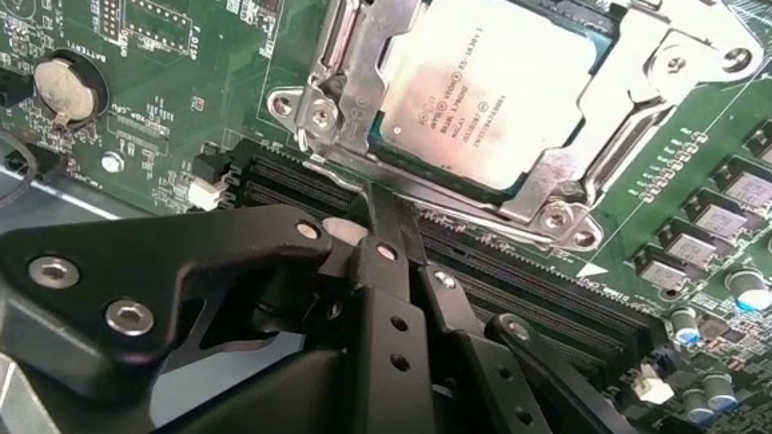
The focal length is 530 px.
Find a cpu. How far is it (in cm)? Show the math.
Location: (497, 84)
Endpoints: (401, 52), (574, 129)
Size in pixels = sqrt((574 - 401)^2 + (129 - 52)^2) = 189 px
Real size: about 4.6 cm
Distance = focal length * real size / size in pixels = 530 * 4.6 / 189 = 12.9 cm
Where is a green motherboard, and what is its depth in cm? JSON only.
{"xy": [159, 7], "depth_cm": 14.5}
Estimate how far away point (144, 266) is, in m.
0.082
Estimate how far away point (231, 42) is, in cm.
14.6
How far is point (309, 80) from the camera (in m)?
0.141
